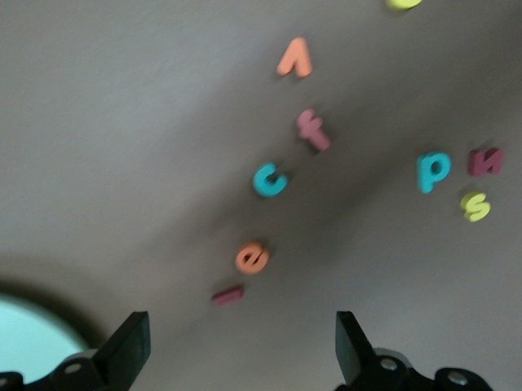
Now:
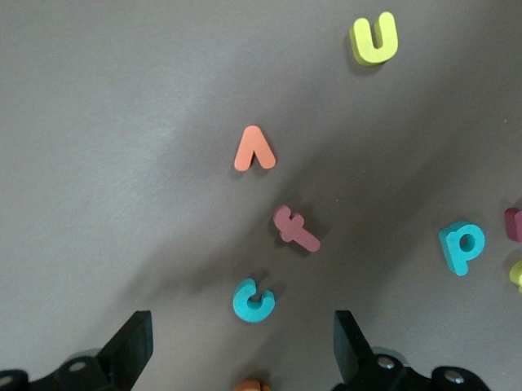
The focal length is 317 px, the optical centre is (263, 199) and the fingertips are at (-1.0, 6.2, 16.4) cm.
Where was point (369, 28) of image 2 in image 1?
out of view
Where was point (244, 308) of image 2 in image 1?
[261, 182]
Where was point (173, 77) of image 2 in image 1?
out of view
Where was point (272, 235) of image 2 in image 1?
[294, 131]
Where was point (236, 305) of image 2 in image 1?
[255, 180]
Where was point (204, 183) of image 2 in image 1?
[249, 80]
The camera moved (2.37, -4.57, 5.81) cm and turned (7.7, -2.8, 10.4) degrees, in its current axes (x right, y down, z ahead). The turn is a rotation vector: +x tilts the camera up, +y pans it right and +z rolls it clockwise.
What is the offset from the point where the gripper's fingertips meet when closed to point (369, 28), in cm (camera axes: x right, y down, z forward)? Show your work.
In image 1: out of view, so can't triangulate
Depth ~ 17.7 cm
Right of the camera ~ 6.0 cm
Down from the camera ~ -9.7 cm
From the fingertips = (right, down, depth) - fingertips = (6.0, -9.7, 17.7) - (-1.0, 6.2, 16.4) = (7.0, -15.9, 1.3) cm
Between the fingers? no
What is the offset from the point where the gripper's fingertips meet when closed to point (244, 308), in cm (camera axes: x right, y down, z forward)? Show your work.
In image 1: (261, 182)
Lens distortion: small
With the camera's turn undone = (261, 182) rotated by (-7.7, 2.8, -10.4) degrees = (277, 224)
Shift in y = 224 - 308 = -84 px
Pixels from centre = 224 - 199 = 25 px
Depth = (focal length * move down - pixels from centre * move ahead) / shift = (317 * (-4.57) - 25 * 5.81) / (-84) = (-1448.69 - 145.25) / (-84) = -1593.94 / (-84) = 19.0 cm
Right of the camera = (x - centre x) * depth / focal length = (244 - 263) * 19.0 / 317 = -1.1 cm
Down from the camera = (y - centre y) * depth / focal length = (308 - 199) * 19.0 / 317 = 6.5 cm
From the fingertips = (right, down, depth) - fingertips = (-1.1, 6.5, 19.0) - (-1.0, 6.2, 16.4) = (-0.1, 0.3, 2.6) cm
Between the fingers? no
